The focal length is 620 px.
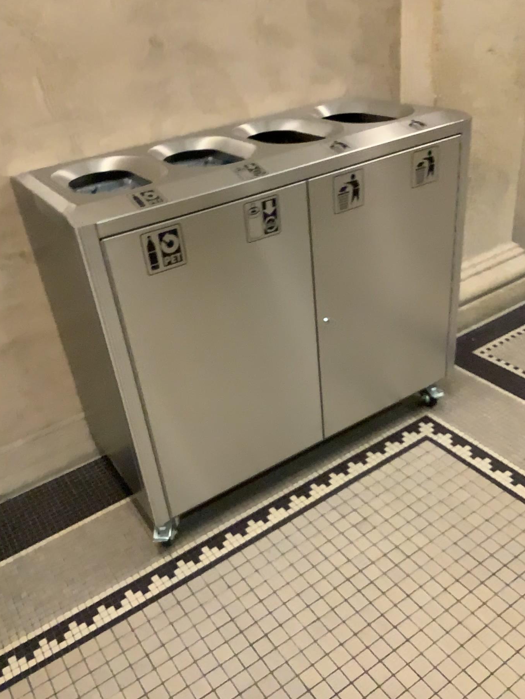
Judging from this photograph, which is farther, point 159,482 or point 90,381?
point 90,381

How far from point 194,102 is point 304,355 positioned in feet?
2.84

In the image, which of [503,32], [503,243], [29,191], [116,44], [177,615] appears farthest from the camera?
[503,243]

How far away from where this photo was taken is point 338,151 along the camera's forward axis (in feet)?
5.72

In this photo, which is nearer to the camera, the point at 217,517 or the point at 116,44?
the point at 116,44

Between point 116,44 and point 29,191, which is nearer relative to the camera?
point 29,191

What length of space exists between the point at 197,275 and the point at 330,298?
1.46ft

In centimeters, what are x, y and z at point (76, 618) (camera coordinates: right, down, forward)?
(-50, 72, 165)

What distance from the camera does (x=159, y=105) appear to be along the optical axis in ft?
6.14

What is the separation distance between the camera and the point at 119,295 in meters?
1.40

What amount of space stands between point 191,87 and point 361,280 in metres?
0.79

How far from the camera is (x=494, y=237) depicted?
272cm

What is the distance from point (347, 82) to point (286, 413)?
4.03 ft

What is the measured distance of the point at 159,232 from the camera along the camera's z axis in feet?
4.59

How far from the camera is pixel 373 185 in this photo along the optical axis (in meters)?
1.71

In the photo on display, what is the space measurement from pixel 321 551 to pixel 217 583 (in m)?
0.31

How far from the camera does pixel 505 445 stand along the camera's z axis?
2.05 meters

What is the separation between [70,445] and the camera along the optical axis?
7.08 feet

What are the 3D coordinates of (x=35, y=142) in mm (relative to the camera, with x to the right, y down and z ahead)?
(-627, -573, 1721)

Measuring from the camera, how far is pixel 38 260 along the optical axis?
6.07 feet

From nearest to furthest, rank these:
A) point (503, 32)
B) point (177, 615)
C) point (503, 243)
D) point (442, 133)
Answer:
point (177, 615), point (442, 133), point (503, 32), point (503, 243)

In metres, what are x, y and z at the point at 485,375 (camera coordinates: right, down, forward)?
(0.87, 0.10, 2.40)

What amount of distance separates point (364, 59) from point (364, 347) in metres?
1.06
